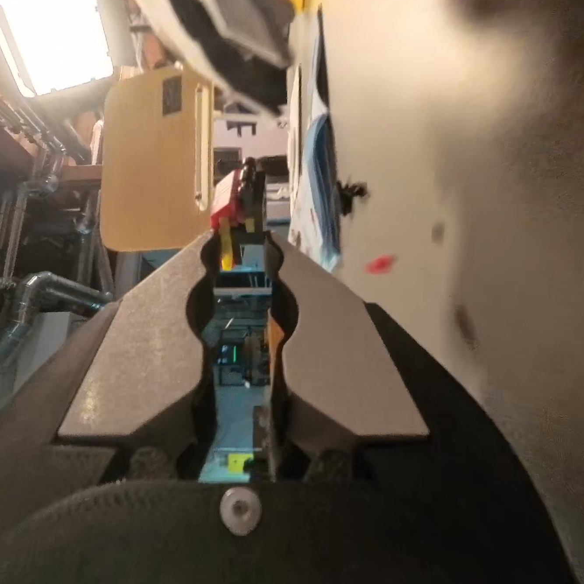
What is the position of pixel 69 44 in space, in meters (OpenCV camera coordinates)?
(-0.567, -0.627, 0.786)

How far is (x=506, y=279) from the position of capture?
0.093 m

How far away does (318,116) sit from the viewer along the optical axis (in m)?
0.311

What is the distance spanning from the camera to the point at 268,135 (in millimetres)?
3464

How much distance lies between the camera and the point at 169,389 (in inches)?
2.76

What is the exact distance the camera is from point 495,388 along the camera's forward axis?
3.87 inches

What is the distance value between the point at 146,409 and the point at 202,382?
1.2cm

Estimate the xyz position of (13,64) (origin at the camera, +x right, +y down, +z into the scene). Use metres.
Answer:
(-0.644, -0.525, 0.699)

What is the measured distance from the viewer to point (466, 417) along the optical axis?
0.242 feet

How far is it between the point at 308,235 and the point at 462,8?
0.253m

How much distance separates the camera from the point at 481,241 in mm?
101

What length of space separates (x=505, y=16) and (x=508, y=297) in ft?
0.219

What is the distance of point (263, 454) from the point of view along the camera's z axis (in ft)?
12.677

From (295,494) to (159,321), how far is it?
5.1cm

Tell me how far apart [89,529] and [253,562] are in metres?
0.023

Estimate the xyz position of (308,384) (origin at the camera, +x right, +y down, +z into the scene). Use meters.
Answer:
(0.003, 0.019, 0.076)

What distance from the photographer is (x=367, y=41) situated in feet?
0.634

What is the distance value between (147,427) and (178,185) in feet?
1.936
